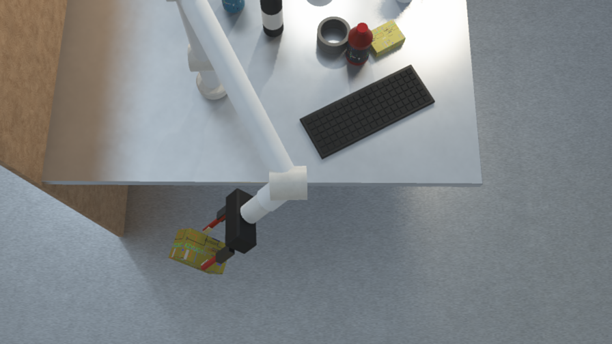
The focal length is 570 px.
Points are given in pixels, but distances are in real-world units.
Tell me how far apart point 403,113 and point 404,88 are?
2.96 inches

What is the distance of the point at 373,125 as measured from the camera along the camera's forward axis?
1.566 m

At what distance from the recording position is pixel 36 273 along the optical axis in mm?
2192

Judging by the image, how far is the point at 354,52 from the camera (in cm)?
157.0

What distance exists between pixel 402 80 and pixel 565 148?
3.624ft

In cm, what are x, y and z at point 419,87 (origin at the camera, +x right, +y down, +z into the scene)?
(31.7, -23.5, 160.1)

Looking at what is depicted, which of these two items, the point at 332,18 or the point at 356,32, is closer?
the point at 356,32

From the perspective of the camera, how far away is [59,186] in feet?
5.408

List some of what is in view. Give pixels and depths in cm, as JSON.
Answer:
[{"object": "keyboard", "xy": [366, 111], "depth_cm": 157.8}, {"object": "bottle", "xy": [358, 44], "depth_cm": 153.5}, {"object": "box", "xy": [197, 250], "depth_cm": 130.4}]

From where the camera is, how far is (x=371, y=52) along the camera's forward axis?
5.415 ft

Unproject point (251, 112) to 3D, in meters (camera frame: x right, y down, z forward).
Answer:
(-0.111, -0.120, 1.169)

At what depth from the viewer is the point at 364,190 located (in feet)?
7.541

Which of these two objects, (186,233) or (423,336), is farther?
(423,336)

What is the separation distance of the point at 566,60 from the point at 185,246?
1945 millimetres

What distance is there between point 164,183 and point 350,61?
2.031 ft

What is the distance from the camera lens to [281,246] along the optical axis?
2.230 meters

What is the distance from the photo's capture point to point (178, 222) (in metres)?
2.254

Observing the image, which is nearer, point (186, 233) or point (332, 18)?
point (186, 233)
